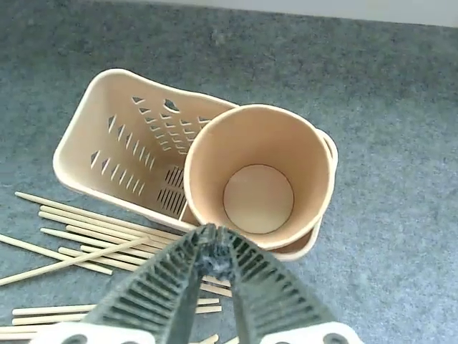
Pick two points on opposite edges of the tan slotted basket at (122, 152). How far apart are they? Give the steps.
True span ≈ 7.7 cm
Edges: (120, 206), (161, 84)
Apparent span = √((161 − 120)² + (206 − 84)²) = 129 px
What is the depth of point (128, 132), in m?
0.24
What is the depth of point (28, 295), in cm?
30.8
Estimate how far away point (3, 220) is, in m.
0.33
